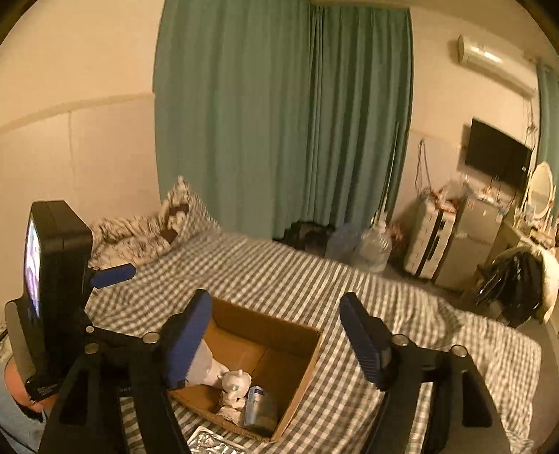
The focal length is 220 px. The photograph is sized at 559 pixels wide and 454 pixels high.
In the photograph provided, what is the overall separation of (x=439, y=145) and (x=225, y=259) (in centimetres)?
199.3

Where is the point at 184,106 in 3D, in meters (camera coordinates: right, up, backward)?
(-0.419, 0.543, -0.833)

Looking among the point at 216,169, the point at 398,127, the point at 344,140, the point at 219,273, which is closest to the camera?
the point at 219,273

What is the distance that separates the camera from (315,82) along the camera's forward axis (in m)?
1.839

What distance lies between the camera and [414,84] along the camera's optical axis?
57.09 inches

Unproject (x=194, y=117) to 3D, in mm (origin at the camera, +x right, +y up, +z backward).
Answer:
(-396, 521, -913)

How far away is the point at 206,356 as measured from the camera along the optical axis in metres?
0.301

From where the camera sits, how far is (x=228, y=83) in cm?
99.0

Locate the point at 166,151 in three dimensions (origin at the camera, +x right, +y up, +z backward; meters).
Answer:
(-0.460, 0.314, -0.803)

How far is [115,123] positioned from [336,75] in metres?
1.996

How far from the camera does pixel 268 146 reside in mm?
1520

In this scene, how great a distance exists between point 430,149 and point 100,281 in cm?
222.3

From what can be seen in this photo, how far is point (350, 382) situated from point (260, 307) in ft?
0.844

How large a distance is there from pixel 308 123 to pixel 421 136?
111.6cm

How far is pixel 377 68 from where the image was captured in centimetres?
156.2

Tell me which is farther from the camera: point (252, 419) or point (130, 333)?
point (130, 333)

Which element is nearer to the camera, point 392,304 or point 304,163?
point 392,304

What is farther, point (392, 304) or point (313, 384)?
point (392, 304)

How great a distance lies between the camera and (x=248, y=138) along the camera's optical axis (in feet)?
4.239

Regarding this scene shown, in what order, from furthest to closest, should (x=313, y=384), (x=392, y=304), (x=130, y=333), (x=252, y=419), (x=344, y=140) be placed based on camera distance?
(x=344, y=140) > (x=392, y=304) > (x=130, y=333) > (x=313, y=384) > (x=252, y=419)

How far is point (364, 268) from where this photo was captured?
1.569 m

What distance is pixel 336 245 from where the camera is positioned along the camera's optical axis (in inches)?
71.22

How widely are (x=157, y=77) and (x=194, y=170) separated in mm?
506
